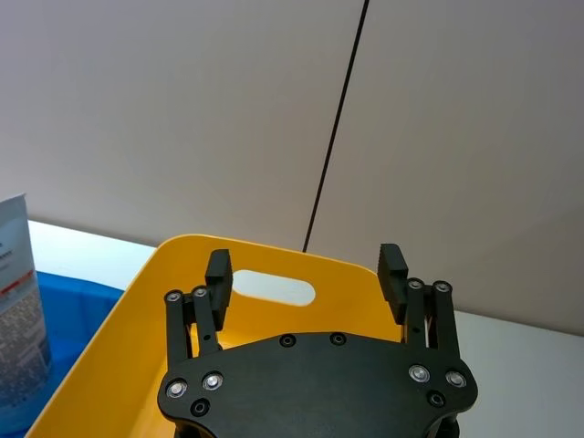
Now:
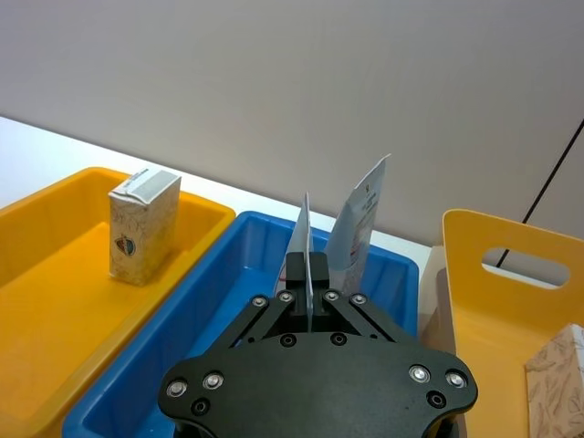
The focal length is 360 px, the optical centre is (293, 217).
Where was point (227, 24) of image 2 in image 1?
out of view
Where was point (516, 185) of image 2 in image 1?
[290, 195]
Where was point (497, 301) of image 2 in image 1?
[256, 322]
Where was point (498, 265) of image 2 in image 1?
hidden
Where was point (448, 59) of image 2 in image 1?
[190, 66]
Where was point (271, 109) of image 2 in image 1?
[16, 120]
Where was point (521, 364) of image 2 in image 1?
hidden
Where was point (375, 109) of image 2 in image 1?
[131, 120]
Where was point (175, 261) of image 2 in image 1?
out of view
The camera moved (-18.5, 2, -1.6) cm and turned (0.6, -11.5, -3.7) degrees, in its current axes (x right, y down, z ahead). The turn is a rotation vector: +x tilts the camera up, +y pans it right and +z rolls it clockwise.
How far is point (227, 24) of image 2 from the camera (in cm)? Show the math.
In image 1: out of view, so can't triangulate
Estimated depth: about 42.3 cm
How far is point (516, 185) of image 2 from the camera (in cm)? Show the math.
In image 1: (290, 195)
Lens distortion: small
Corrected for the turn = (290, 195) rotated by (-0.6, 11.5, 3.7) degrees = (364, 201)
Disparity in x = 364 - 516 = -152 px
Pixels from centre = 364 - 293 = 71 px
Depth = (focal length * move right - pixels from centre * move ahead) / disparity = (360 * (-18.5) - 71 * (-1.6)) / (-152) = (-6660 - (-113.6)) / (-152) = -6546.4 / (-152) = 43.1 cm
